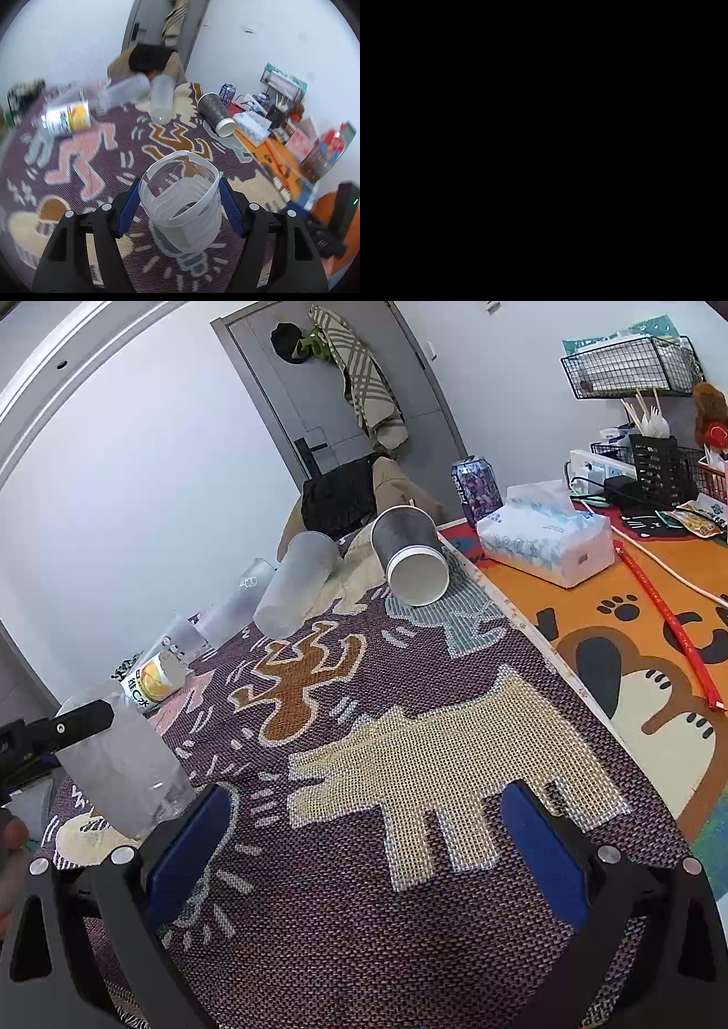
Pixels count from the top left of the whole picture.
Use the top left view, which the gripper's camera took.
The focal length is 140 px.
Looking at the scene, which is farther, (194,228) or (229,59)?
(229,59)

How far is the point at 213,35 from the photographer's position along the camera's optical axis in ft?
3.74

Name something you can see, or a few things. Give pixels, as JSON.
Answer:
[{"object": "clear cup", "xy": [180, 202]}]

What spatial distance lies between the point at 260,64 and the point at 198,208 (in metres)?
1.12

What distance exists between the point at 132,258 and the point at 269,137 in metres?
0.64

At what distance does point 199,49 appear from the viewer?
54.73 inches

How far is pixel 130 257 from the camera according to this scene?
0.13 meters

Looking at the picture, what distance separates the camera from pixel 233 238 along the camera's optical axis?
18.1cm

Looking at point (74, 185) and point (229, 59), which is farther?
point (229, 59)

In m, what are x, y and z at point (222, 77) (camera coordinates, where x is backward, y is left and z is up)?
(-1.169, -0.404, 0.639)

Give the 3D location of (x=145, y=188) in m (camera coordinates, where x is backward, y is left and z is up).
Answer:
(-0.097, 0.026, -0.032)

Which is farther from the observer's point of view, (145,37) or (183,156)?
(145,37)

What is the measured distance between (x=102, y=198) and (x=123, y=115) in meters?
0.23

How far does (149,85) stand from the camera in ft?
1.32

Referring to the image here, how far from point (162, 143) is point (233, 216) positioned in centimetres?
24.7

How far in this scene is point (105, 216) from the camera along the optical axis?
0.06 meters

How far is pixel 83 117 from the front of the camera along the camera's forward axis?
231mm

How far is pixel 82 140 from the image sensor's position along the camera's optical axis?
0.24 m
